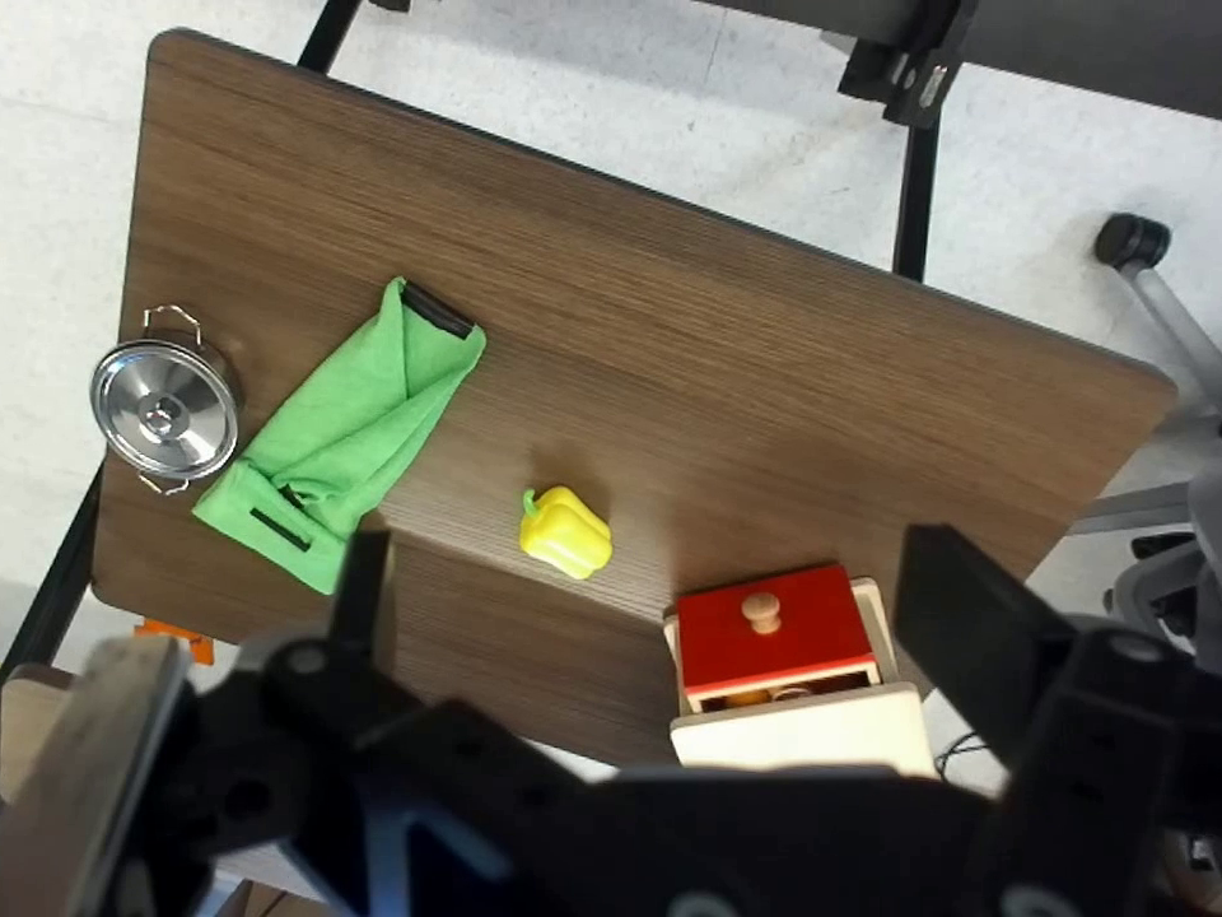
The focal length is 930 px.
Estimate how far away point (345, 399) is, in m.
0.61
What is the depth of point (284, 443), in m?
0.64
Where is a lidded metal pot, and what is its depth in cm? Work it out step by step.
Pixel: (163, 406)
Edges: (118, 346), (227, 460)
Size in the image = √((227 − 118)² + (460 − 346)²) = 158 px
Actual size ≈ 9.9 cm
Depth = focal length × actual size / size in the image = 930 × 9.9 / 158 = 58.3 cm
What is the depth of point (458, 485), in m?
0.65
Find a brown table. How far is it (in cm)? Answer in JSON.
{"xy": [695, 317], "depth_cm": 56.2}
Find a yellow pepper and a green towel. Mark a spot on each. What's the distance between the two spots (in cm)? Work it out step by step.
Yellow pepper: at (565, 530), depth ≈ 62.1 cm
Green towel: at (351, 420), depth ≈ 62.1 cm
Difference across the image ≈ 16.0 cm
Depth difference = 62.1 − 62.1 = 0.0 cm
Distance = √(difference across the image² + depth difference²) = √(16.0² + 0.0²) = 16.0 cm
